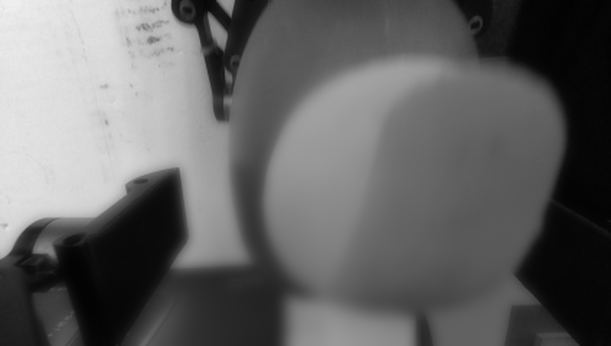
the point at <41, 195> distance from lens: 29.9 cm
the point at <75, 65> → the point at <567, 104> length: 45.4 cm
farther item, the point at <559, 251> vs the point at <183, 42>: the point at <183, 42>
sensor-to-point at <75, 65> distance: 27.2 cm
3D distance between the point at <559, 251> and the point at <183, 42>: 29.1 cm
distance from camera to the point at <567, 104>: 29.8 cm
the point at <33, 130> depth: 28.4 cm
